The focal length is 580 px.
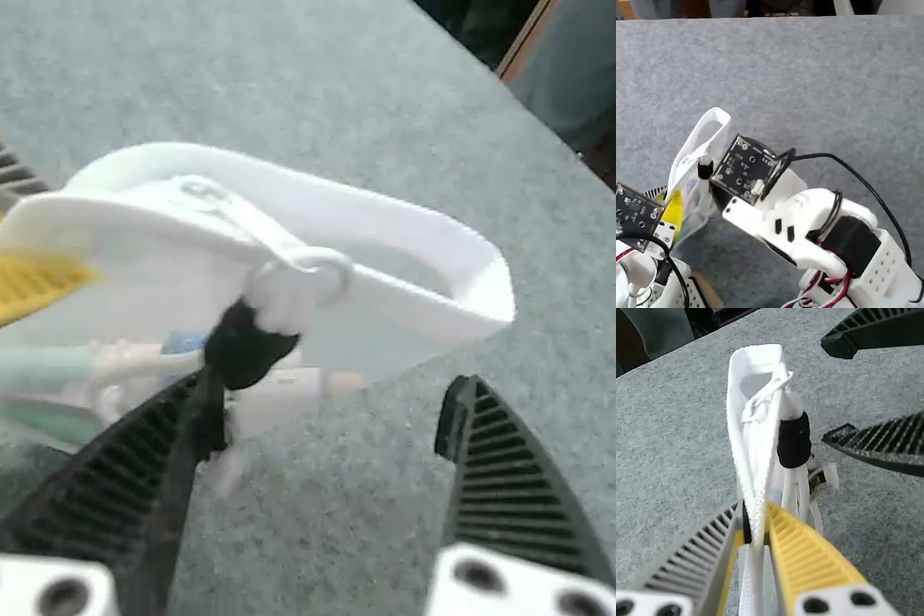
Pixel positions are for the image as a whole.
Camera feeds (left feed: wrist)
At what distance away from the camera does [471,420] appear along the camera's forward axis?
0.119 m

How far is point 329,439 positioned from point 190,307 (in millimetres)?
194

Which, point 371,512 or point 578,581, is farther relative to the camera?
point 371,512

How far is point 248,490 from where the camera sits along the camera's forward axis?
0.296 metres

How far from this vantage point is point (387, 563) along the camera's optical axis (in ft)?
0.965

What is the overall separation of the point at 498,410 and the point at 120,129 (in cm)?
34.8

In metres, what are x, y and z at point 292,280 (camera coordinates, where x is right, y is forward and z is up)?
(-0.003, 0.120, 0.006)

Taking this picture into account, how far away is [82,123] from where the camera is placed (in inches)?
15.24

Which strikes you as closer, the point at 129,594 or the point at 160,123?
the point at 129,594

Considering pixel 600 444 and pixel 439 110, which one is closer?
pixel 600 444

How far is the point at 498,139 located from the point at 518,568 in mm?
434

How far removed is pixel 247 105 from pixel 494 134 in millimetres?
193

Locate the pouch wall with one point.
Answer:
(376, 257)

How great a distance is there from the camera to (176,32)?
0.448m

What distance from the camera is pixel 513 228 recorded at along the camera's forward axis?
420 mm

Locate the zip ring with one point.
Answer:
(313, 267)

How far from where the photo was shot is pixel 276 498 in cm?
29.8

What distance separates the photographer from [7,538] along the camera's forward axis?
0.254 ft

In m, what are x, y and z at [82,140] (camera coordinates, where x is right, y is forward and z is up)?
(-0.150, 0.381, 0.112)
